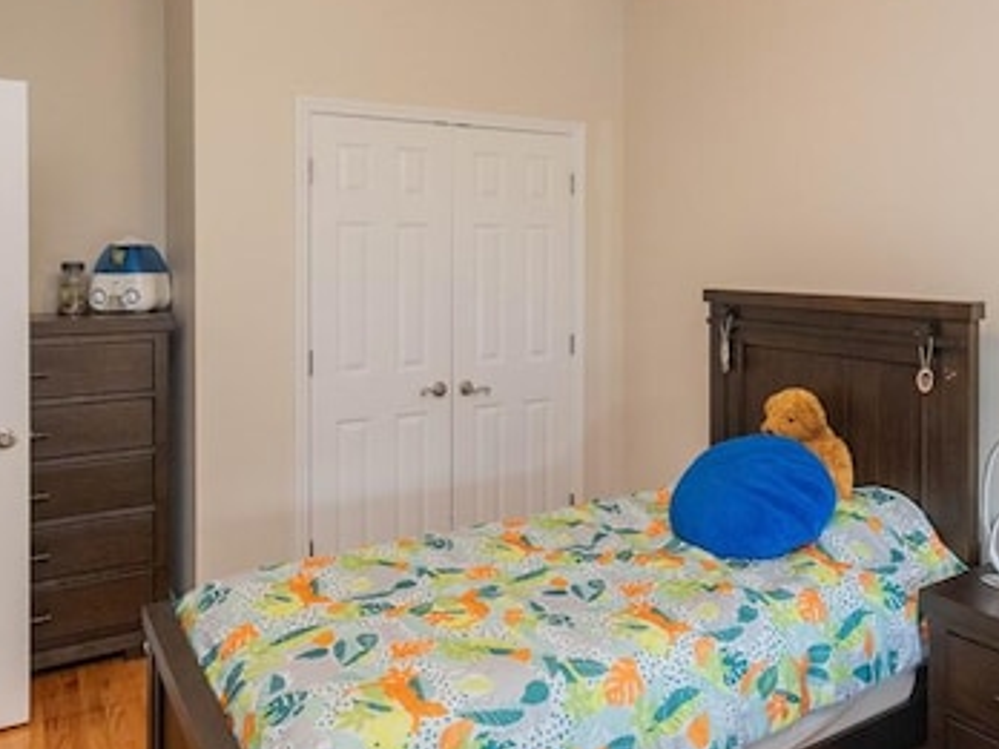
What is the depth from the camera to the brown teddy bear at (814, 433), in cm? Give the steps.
Edge pixels: (763, 404), (854, 482)
True size across the view: about 38.0 cm
Size in the image = sqrt((854 - 763)^2 + (482 - 404)^2) = 120 px
Focal length: about 890 px
Depth = focal length * true size / size in the image = 890 * 38.0 / 120 = 281.8 cm
